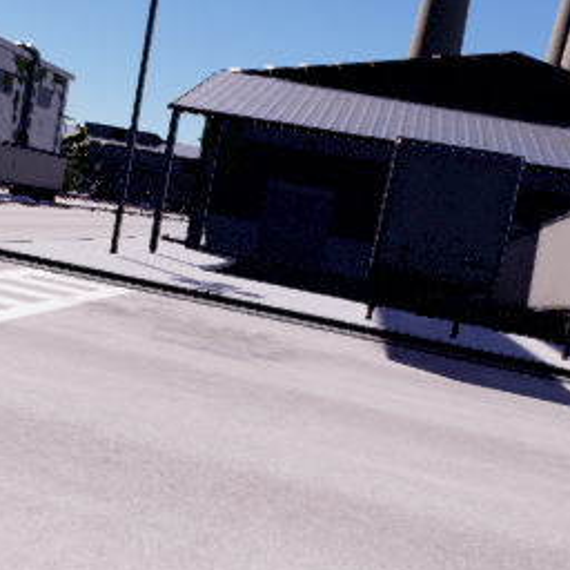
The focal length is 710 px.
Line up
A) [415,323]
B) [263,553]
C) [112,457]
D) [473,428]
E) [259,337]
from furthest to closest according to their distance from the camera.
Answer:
[415,323] → [259,337] → [473,428] → [112,457] → [263,553]

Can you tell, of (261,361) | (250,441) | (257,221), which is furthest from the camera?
(257,221)

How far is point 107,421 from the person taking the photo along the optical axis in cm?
762

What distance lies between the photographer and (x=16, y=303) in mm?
13067

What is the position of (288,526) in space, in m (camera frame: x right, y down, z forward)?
(0.01, 2.04, 5.98)

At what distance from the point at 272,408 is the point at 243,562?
434cm

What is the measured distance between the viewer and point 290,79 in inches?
1227

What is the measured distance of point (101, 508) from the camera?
5.55 m

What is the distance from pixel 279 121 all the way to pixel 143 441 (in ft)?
64.3

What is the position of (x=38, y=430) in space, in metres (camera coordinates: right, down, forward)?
(-2.48, 1.46, 6.92)

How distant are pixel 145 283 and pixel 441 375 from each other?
26.0ft

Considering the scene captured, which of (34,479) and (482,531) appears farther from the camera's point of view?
(482,531)

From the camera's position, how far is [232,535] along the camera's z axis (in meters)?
5.59

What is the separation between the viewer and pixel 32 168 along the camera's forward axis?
167 feet

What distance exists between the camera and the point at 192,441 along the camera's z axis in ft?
24.8

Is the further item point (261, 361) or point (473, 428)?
point (261, 361)

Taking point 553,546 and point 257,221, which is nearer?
point 553,546

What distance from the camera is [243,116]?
2536 cm

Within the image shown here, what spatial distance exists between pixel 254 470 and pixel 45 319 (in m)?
6.56

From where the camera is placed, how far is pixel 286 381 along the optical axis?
36.8ft

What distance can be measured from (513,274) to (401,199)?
12.5 m

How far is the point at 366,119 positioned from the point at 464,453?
64.1 feet

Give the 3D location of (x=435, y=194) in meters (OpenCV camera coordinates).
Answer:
(3.12, -1.89, 15.41)
